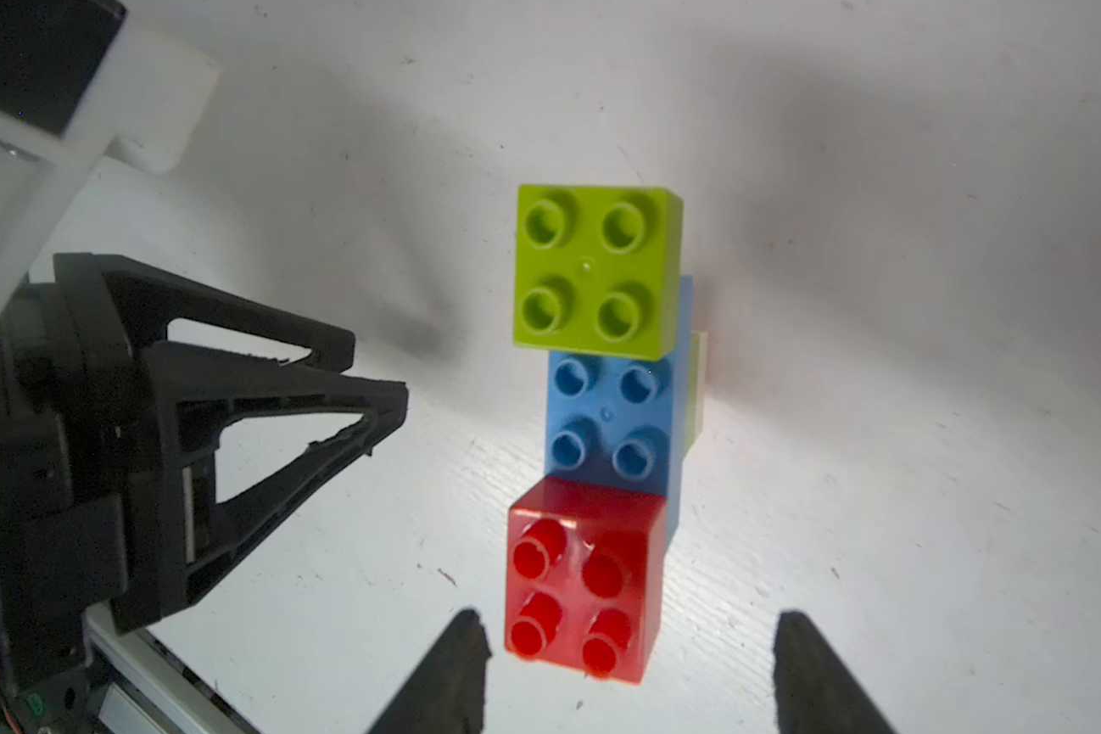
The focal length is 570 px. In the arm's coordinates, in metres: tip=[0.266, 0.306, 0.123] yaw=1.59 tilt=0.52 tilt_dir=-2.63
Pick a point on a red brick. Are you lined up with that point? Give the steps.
Red brick: at (582, 576)
Going straight down, the gripper lands at: (637, 604)
Offset right in the image ≈ -0.011 m
Offset up in the image ≈ 0.005 m
Image right, in the arm's axes = (cos(yaw), sin(yaw)) = (cos(1.59), sin(1.59)) = (-0.019, 1.000)
Image up, in the arm's axes = (-sin(yaw), cos(yaw)) = (-1.000, -0.019)
Move = offset right × image right + offset up × image up = -0.011 × (-0.019, 1.000) + 0.005 × (-1.000, -0.019) = (-0.005, -0.011) m
Goal = tip + move = (0.266, 0.306) + (-0.005, -0.011) = (0.261, 0.295) m
Distance to move = √((-0.005)² + (-0.011)²) = 0.012 m
Lined up (within 0.02 m)? 0.012 < 0.02, so yes
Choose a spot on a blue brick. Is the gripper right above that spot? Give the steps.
Blue brick: at (614, 423)
Going straight down, the gripper lands at: (637, 604)
Offset right in the image ≈ -0.008 m
Offset up in the image ≈ 0.030 m
Image right, in the arm's axes = (cos(yaw), sin(yaw)) = (cos(1.59), sin(1.59)) = (-0.019, 1.000)
Image up, in the arm's axes = (-sin(yaw), cos(yaw)) = (-1.000, -0.019)
Move = offset right × image right + offset up × image up = -0.008 × (-0.019, 1.000) + 0.030 × (-1.000, -0.019) = (-0.030, -0.009) m
Goal = tip + move = (0.266, 0.306) + (-0.030, -0.009) = (0.236, 0.297) m
Distance to move = √((-0.030)² + (-0.009)²) = 0.031 m
Lined up (within 0.02 m)? 0.031 ≥ 0.02, so no
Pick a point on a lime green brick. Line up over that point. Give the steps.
Lime green brick: at (600, 268)
Going straight down, the gripper lands at: (637, 604)
Offset right in the image ≈ -0.007 m
Offset up in the image ≈ 0.060 m
Image right, in the arm's axes = (cos(yaw), sin(yaw)) = (cos(1.59), sin(1.59)) = (-0.019, 1.000)
Image up, in the arm's axes = (-sin(yaw), cos(yaw)) = (-1.000, -0.019)
Move = offset right × image right + offset up × image up = -0.007 × (-0.019, 1.000) + 0.060 × (-1.000, -0.019) = (-0.060, -0.008) m
Goal = tip + move = (0.266, 0.306) + (-0.060, -0.008) = (0.206, 0.298) m
Distance to move = √((-0.060)² + (-0.008)²) = 0.061 m
Lined up before the move (within 0.02 m)? 0.061 ≥ 0.02, so no
